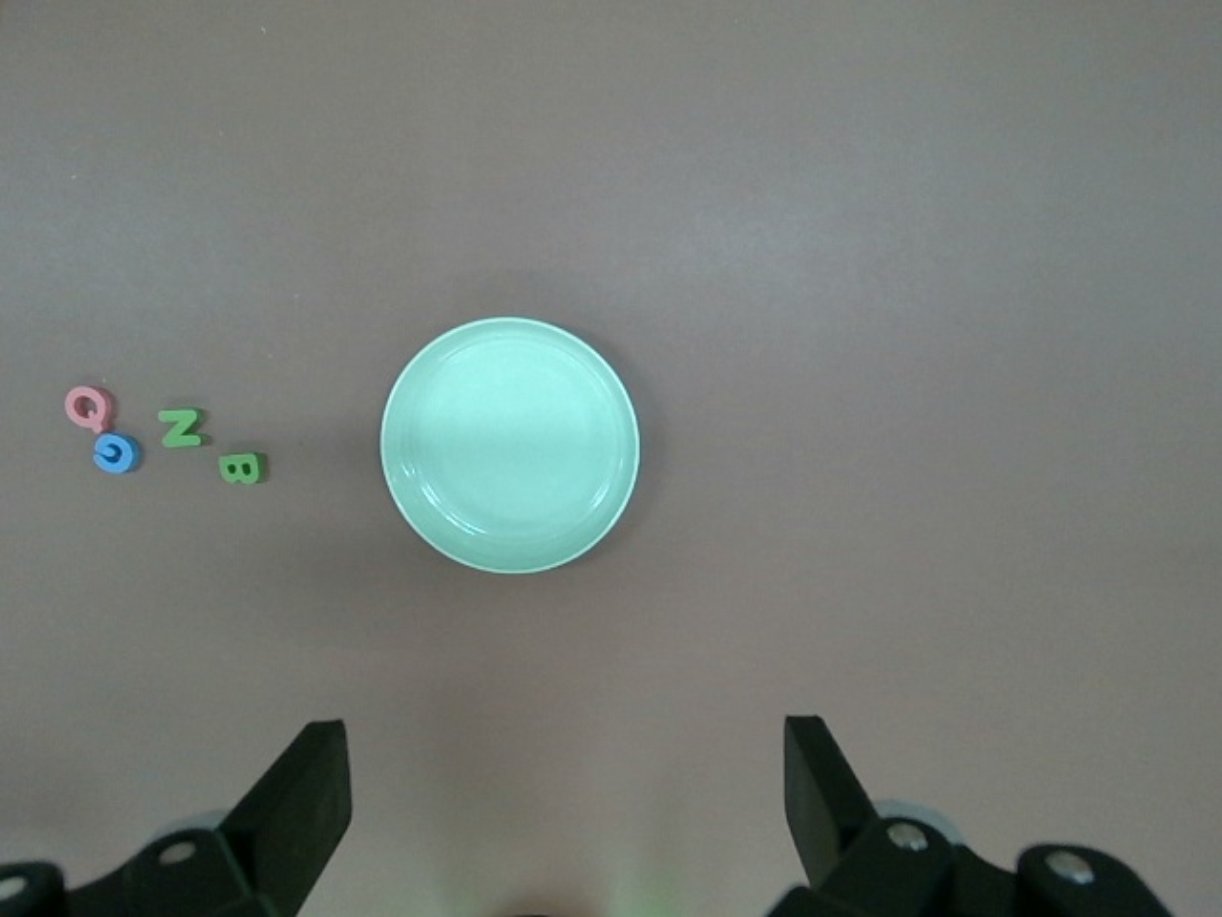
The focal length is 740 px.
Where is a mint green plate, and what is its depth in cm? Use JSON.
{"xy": [510, 440], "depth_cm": 58.6}
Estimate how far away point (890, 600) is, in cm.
60.7
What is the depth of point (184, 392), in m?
0.586
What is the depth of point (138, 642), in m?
0.625
